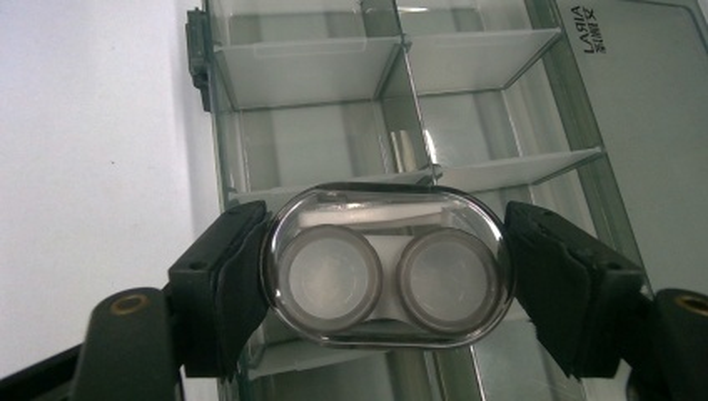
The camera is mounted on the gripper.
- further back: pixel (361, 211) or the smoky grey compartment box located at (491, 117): The smoky grey compartment box located at (491, 117).
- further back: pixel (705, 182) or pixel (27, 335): Pixel (705, 182).
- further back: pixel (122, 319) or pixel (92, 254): Pixel (92, 254).
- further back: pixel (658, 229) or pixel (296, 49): Pixel (658, 229).
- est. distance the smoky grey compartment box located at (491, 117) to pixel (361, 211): 11.2 cm.
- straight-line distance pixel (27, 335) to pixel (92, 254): 3.2 cm.
